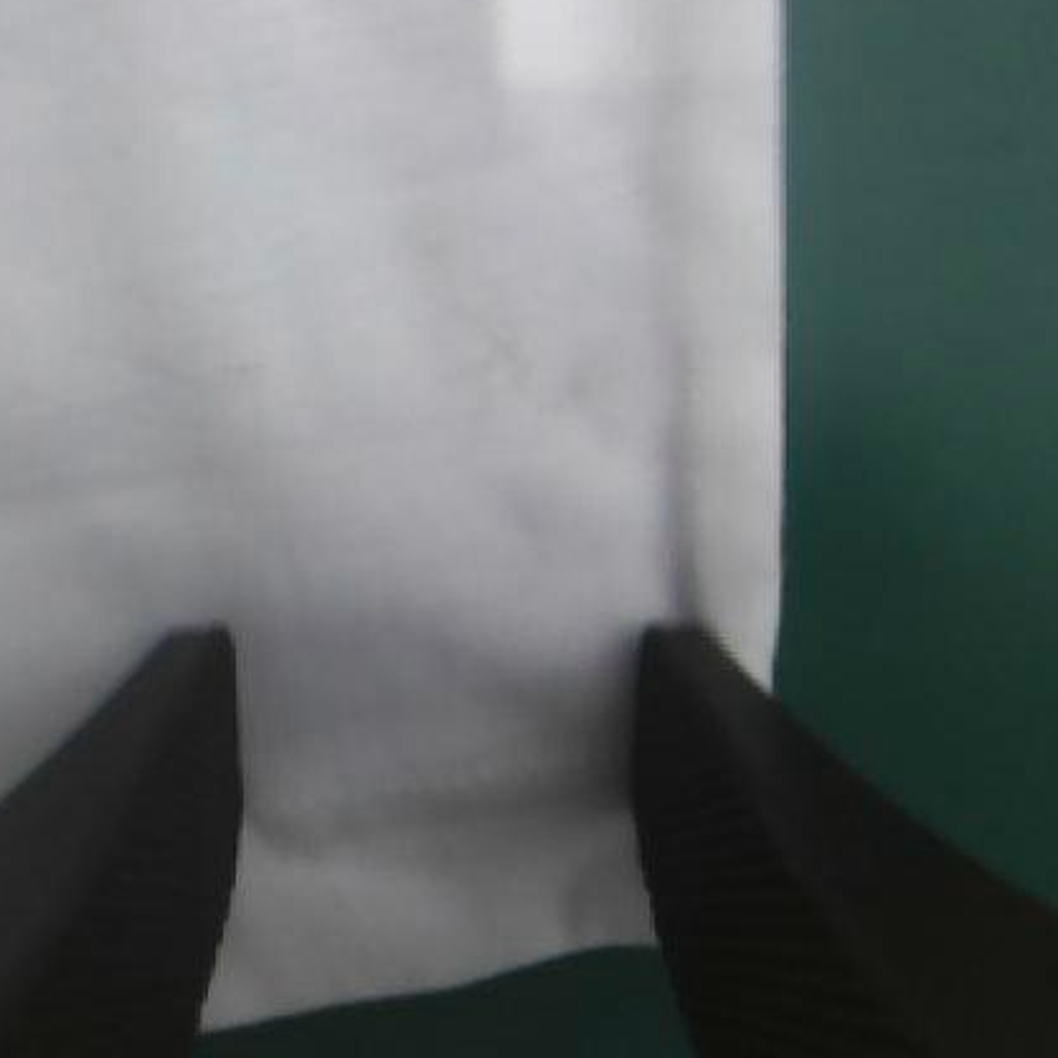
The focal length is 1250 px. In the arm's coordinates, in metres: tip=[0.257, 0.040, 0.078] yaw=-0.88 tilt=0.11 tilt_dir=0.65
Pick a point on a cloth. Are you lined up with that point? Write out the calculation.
Cloth: pixel (138, 239)
Going straight down, the gripper lands at: (427, 719)
Error right in the picture ~ -0.026 m
Error up in the picture ~ 0.047 m
Picture right, in the arm's axes = (cos(yaw), sin(yaw)) = (cos(-0.88), sin(-0.88)) = (0.637, -0.771)
Picture up, in the arm's axes = (-sin(yaw), cos(yaw)) = (0.771, 0.637)
Move = error right * picture right + error up * picture up = -0.026 * (0.637, -0.771) + 0.047 * (0.771, 0.637) = (0.020, 0.050) m
New position = tip + move = (0.257, 0.040) + (0.020, 0.050) = (0.277, 0.090) m
Distance to move = sqrt(0.020**2 + 0.050**2) = 0.054 m
Lined up (within 0.02 m)? 0.054 >= 0.02, so no
